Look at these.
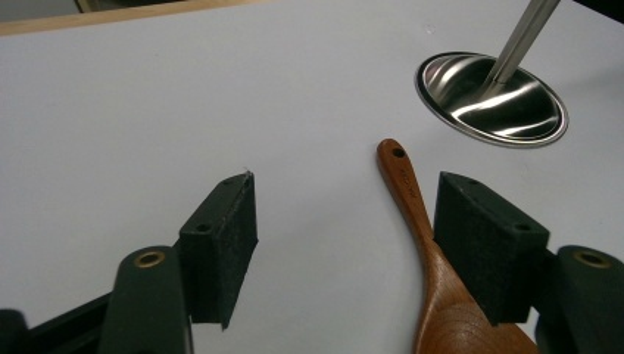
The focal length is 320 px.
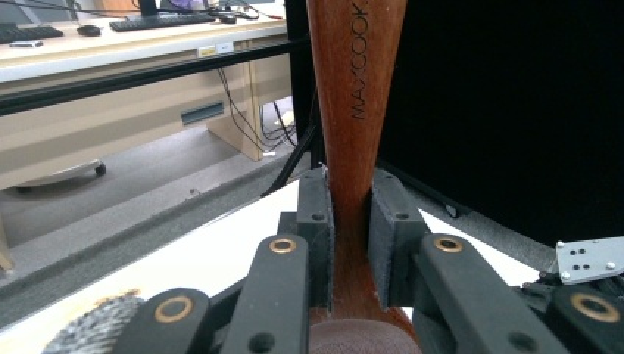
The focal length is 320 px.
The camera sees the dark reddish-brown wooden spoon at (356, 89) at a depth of 7.7 cm.
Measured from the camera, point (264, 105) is 177.6 cm away.
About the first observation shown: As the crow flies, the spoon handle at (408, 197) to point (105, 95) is 26.4 cm.
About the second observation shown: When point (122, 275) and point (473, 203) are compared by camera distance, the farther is point (473, 203).
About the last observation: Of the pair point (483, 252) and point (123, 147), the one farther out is point (123, 147).
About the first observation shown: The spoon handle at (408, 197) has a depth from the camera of 21.6 cm.
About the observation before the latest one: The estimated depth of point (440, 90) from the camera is 30.7 cm.
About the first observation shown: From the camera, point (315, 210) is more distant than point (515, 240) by 15.1 cm.
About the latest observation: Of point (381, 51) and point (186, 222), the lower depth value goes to point (381, 51).
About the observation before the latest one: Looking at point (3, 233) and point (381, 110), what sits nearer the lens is point (3, 233).
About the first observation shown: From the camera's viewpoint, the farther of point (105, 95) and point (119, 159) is point (105, 95).
